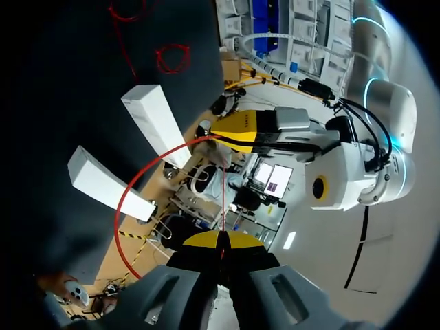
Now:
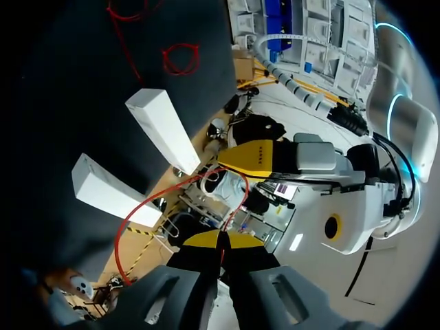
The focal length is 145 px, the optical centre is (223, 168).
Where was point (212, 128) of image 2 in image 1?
[201, 130]
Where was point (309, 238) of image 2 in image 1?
[301, 236]
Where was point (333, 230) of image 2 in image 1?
[320, 189]
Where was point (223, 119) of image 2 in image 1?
[211, 121]
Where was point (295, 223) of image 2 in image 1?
[287, 222]
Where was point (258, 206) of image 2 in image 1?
[250, 204]
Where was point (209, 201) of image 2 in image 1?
[200, 203]
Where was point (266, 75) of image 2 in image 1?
[252, 75]
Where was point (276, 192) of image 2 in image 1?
[266, 190]
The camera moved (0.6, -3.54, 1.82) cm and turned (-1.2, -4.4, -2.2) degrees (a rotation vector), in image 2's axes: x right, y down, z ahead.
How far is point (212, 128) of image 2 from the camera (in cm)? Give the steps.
Same point in image 1: (201, 130)
Lens distortion: small
Without the rotation = (201, 130) rotated by (1.2, 4.4, 2.2) degrees = (214, 126)
Parallax in x = 214 − 212 = 2 px, too small to triangulate
Depth ≈ 204.7 cm
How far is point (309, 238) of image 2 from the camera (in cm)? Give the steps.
Same point in image 1: (301, 236)
Lens distortion: too large to triangulate
Depth ≈ 302.5 cm
